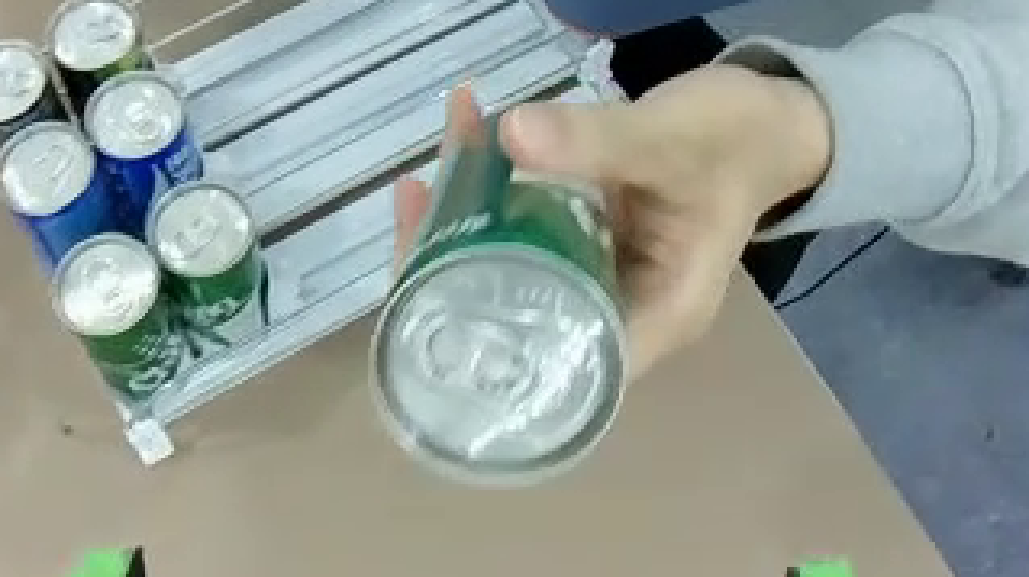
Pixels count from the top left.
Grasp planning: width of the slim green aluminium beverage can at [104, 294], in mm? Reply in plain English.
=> Around 45 millimeters, I'd say.
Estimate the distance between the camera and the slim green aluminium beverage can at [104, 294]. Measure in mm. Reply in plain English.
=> Estimated at 540 millimeters.
